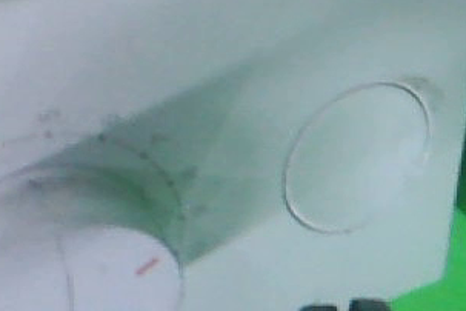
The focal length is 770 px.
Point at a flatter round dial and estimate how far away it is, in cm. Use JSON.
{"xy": [354, 159], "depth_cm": 14.8}
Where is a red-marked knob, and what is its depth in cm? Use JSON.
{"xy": [48, 280], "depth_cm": 11.2}
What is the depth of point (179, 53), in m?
0.12
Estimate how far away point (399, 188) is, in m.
0.16
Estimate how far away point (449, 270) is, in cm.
20.6
